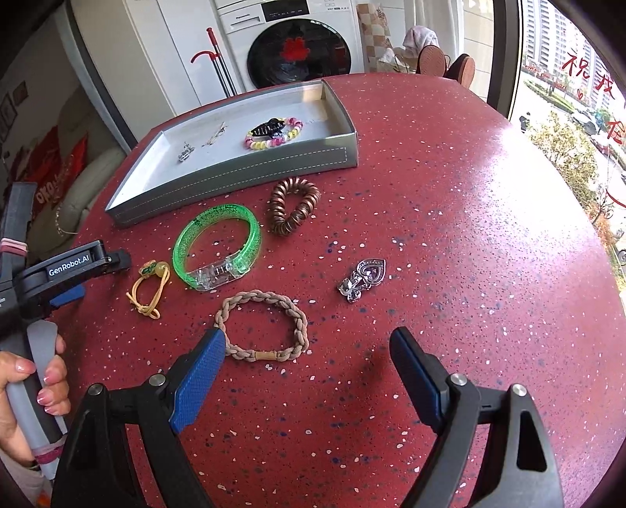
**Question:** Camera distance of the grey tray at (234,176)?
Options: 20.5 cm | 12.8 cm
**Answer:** 20.5 cm

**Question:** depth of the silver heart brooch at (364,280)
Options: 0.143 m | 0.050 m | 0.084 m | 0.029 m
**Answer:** 0.143 m

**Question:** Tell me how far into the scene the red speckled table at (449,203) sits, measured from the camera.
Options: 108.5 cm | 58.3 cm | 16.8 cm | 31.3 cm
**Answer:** 16.8 cm

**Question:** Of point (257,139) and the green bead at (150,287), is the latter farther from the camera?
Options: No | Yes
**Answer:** No

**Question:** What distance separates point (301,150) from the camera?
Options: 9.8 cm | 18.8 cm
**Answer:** 18.8 cm

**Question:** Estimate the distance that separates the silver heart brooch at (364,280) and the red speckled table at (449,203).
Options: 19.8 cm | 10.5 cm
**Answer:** 10.5 cm

